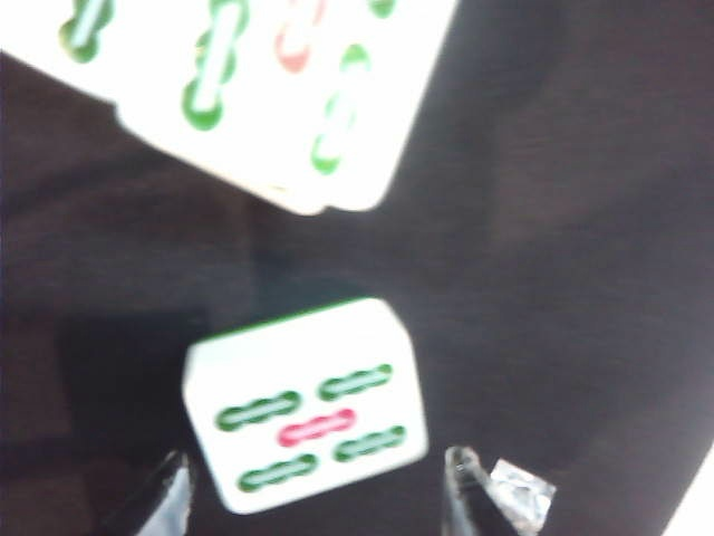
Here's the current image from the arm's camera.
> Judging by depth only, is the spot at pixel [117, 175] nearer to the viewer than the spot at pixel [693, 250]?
yes
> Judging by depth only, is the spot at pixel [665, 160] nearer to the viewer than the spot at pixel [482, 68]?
no
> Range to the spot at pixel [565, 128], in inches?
4.8
